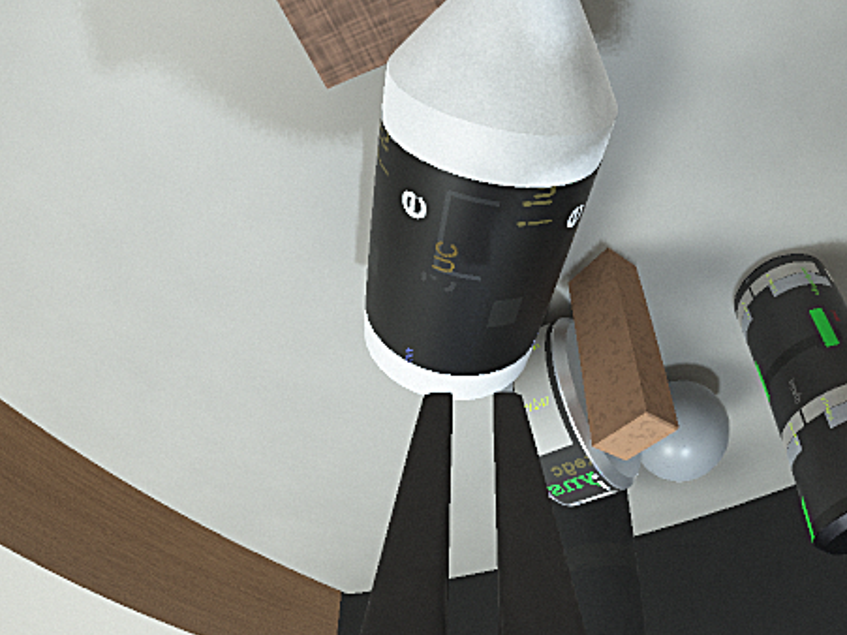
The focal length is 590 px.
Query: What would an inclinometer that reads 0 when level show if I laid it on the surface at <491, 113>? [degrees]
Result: 35°.
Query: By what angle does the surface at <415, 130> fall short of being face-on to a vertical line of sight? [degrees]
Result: 42°.
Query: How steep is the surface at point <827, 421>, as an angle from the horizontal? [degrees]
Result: 90°.
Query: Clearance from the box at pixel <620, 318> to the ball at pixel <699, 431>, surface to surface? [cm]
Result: 7 cm.
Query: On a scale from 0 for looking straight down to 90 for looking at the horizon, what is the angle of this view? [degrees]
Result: 46°.
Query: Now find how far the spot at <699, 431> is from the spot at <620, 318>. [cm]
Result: 10 cm.
